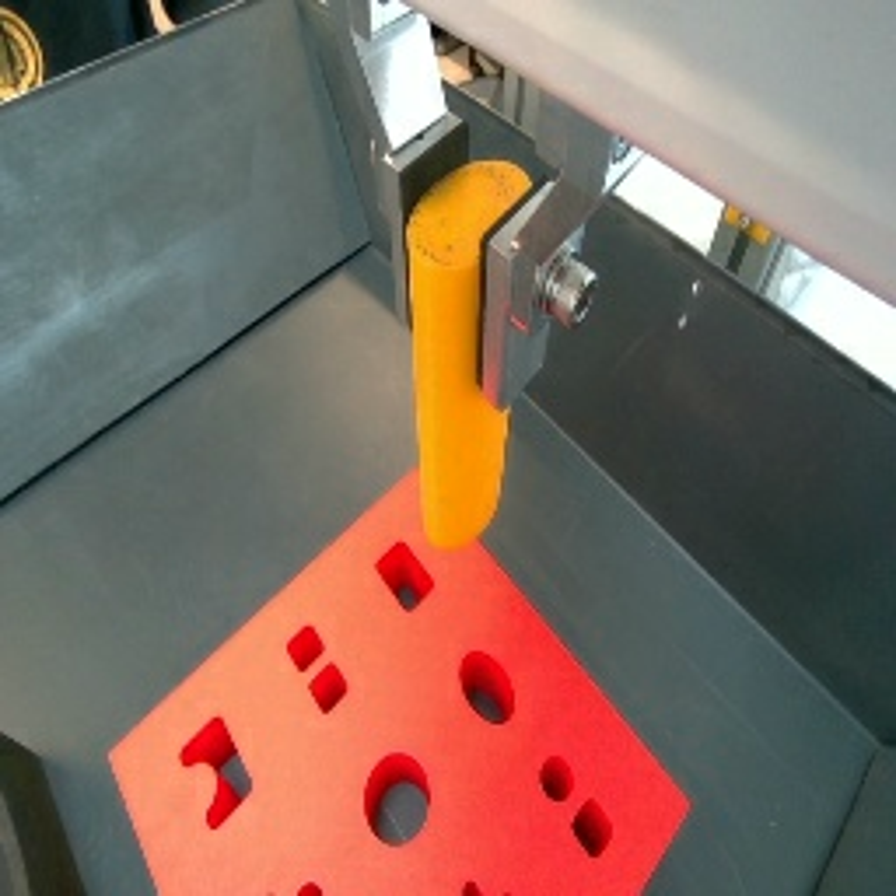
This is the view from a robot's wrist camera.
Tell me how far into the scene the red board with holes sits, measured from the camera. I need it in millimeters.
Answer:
314
